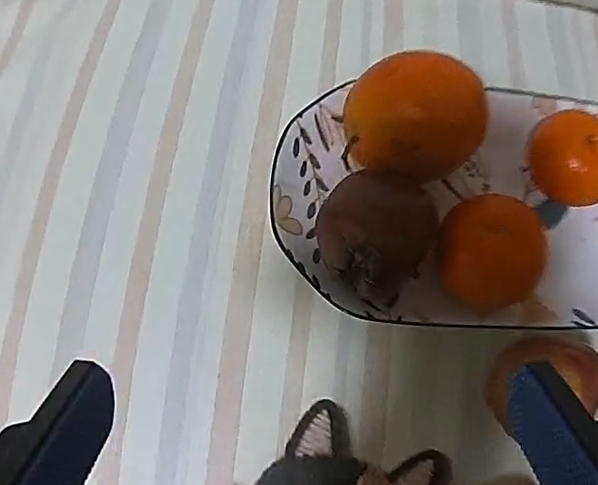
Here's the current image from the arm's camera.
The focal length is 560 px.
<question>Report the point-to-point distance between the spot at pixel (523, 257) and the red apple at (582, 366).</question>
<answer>6.6 cm</answer>
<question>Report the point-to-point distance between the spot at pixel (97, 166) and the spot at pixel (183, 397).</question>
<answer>16.2 cm</answer>
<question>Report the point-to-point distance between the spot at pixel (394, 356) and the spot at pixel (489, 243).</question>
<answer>8.6 cm</answer>
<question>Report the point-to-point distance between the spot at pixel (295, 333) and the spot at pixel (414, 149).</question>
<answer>12.3 cm</answer>
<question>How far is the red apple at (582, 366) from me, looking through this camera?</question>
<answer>24.6 cm</answer>
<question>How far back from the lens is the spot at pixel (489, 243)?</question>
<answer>27.4 cm</answer>
